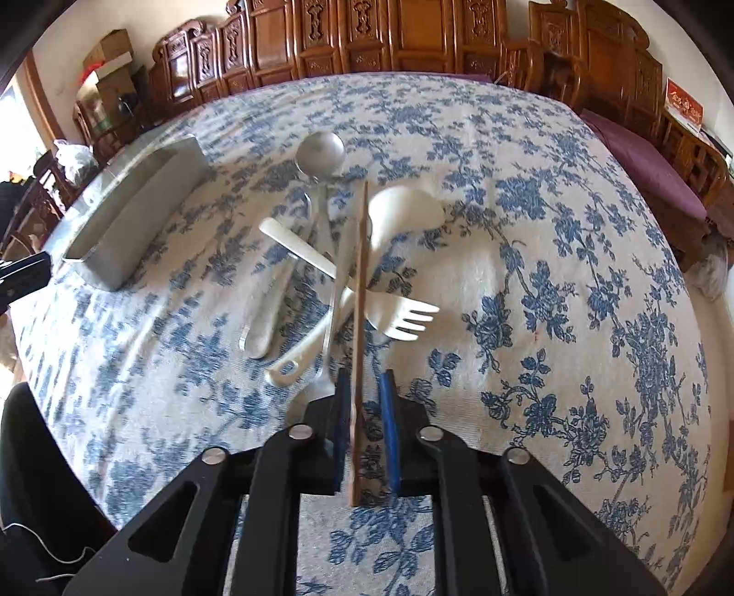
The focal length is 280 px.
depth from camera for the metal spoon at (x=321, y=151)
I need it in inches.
Approx. 8.3 inches.

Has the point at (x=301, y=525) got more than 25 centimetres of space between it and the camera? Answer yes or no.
No.

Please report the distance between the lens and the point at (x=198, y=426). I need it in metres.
Approx. 0.134 metres.

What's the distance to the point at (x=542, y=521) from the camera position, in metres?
Approx. 0.039 metres.

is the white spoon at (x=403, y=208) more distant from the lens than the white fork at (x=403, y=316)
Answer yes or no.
Yes.

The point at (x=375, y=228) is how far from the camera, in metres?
Approx. 0.172 metres.

